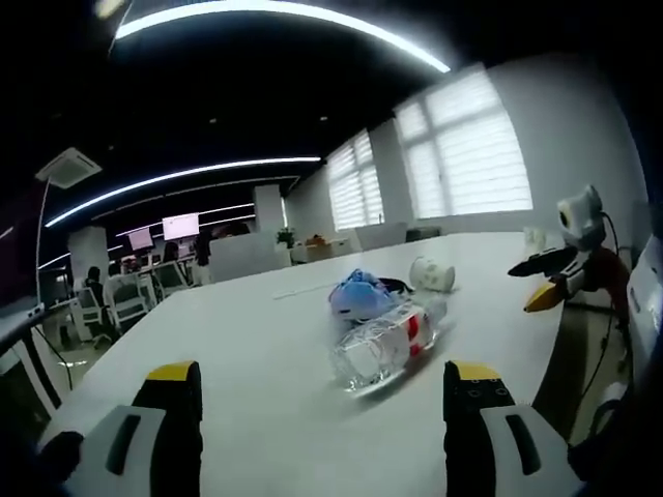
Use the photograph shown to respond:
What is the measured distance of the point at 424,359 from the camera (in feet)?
0.710

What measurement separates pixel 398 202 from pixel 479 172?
1.440 meters

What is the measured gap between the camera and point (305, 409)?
0.571ft

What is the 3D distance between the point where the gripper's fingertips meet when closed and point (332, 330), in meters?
0.232

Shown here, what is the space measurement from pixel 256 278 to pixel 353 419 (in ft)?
3.170

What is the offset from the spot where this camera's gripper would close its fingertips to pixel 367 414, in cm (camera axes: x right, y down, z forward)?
(3.8, 8.1, 3.2)

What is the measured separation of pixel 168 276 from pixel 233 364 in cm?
243.8

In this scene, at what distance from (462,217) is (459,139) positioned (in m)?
0.963

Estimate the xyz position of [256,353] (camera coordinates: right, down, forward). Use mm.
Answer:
(-105, 136, 299)

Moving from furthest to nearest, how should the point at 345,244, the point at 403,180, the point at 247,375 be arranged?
1. the point at 345,244
2. the point at 403,180
3. the point at 247,375

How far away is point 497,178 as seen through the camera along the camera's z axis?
164.7 cm

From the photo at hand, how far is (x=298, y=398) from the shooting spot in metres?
0.192

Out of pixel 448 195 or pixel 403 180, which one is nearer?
pixel 448 195

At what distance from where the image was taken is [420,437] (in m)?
0.115

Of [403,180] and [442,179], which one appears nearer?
[442,179]

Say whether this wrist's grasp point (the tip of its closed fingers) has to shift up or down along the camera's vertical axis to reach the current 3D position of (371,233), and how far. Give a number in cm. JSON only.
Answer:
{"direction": "up", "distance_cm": 33.8}

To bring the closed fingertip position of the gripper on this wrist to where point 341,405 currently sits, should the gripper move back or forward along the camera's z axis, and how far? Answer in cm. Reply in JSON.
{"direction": "forward", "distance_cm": 4.9}

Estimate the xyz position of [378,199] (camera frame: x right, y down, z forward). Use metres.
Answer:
(0.893, -1.097, 3.592)

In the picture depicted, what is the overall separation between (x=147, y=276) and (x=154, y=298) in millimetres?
320

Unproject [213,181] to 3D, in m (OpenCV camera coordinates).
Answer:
(-2.683, -1.941, 4.482)

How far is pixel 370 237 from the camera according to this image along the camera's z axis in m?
2.072

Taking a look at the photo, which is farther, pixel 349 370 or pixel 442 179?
pixel 442 179

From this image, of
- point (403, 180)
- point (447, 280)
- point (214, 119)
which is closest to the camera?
point (447, 280)

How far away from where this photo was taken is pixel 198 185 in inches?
171.80

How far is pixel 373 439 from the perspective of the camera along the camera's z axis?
0.126m

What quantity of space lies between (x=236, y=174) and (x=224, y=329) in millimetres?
5091

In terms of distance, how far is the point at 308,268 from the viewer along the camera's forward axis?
107.4 centimetres
